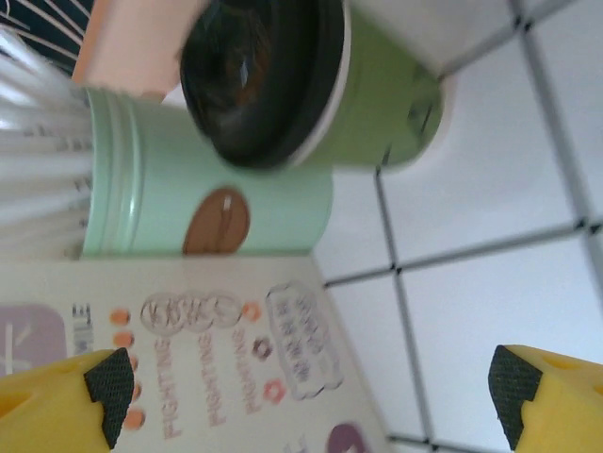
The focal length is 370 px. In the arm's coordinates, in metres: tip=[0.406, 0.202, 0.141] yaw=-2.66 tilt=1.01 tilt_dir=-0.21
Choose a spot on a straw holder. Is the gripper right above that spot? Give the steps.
Straw holder: at (170, 189)
Going straight down, the gripper lands at: (523, 317)
Error right in the picture ≈ -0.118 m
Error up in the picture ≈ 0.068 m
Picture right, in the arm's axes = (cos(yaw), sin(yaw)) = (cos(-2.66), sin(-2.66)) = (-0.886, -0.463)
Picture up, in the arm's axes = (-sin(yaw), cos(yaw)) = (0.463, -0.886)
Move = error right × picture right + error up × picture up = -0.118 × (-0.886, -0.463) + 0.068 × (0.463, -0.886) = (0.136, -0.006) m
Target = tip + move = (0.406, 0.202) + (0.136, -0.006) = (0.542, 0.196) m
Distance to move = √(0.136² + (-0.006)²) = 0.136 m
Lined up (within 0.02 m)? 0.136 ≥ 0.02, so no
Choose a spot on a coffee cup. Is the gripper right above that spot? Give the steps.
Coffee cup: at (378, 104)
Going straight down, the gripper lands at: (523, 317)
Error right in the picture ≈ -0.021 m
Error up in the picture ≈ 0.092 m
Picture right, in the arm's axes = (cos(yaw), sin(yaw)) = (cos(-2.66), sin(-2.66)) = (-0.886, -0.463)
Picture up, in the arm's axes = (-sin(yaw), cos(yaw)) = (0.463, -0.886)
Move = error right × picture right + error up × picture up = -0.021 × (-0.886, -0.463) + 0.092 × (0.463, -0.886) = (0.061, -0.072) m
Target = tip + move = (0.406, 0.202) + (0.061, -0.072) = (0.467, 0.130) m
Distance to move = √(0.061² + (-0.072)²) = 0.094 m
Lined up (within 0.02 m)? 0.094 ≥ 0.02, so no
